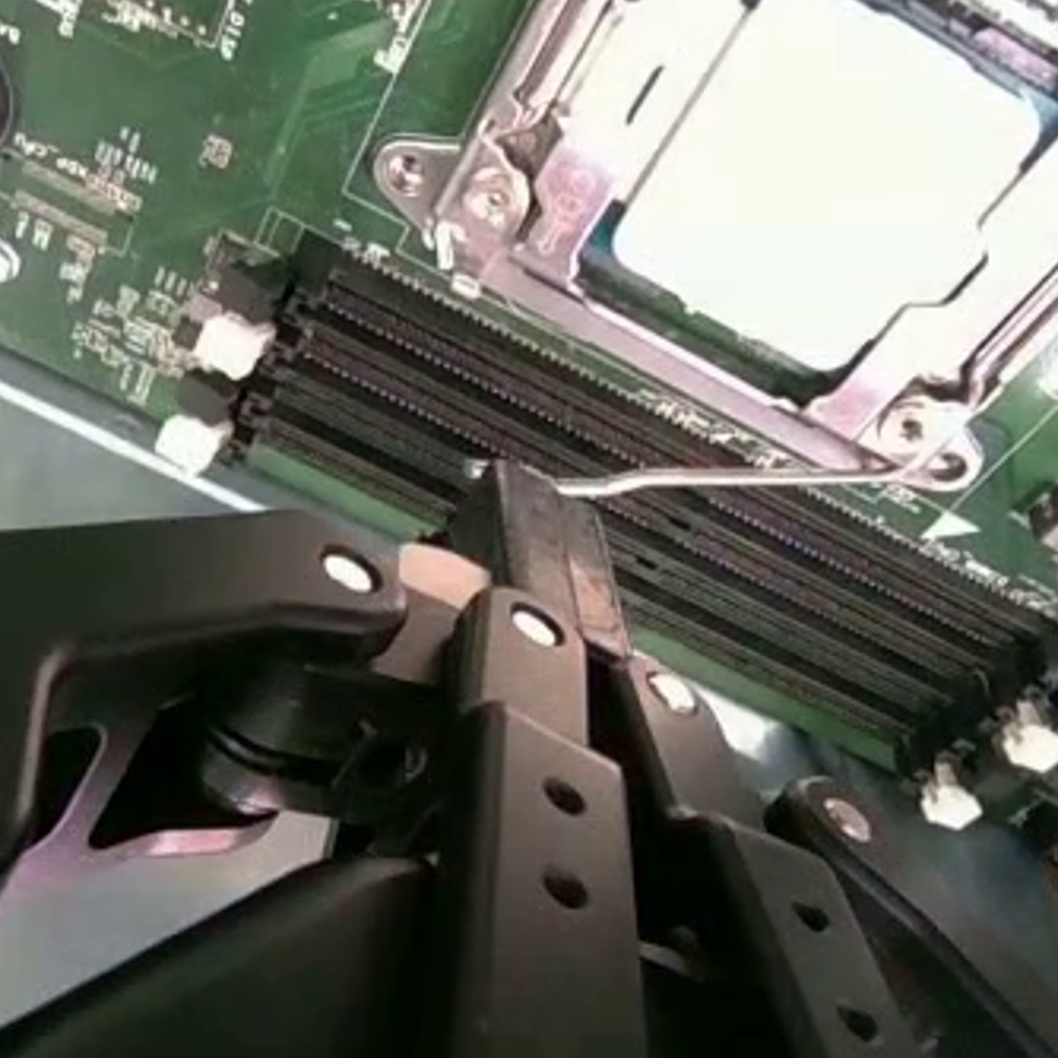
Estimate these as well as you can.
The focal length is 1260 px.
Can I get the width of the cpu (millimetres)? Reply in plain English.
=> The width of the cpu is 42 mm.
